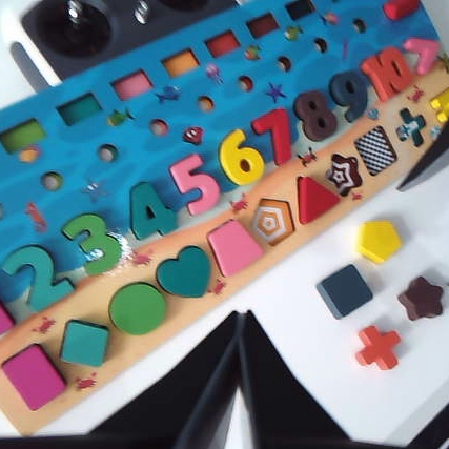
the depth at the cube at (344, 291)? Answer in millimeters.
357 millimeters

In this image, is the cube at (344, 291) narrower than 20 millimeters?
no

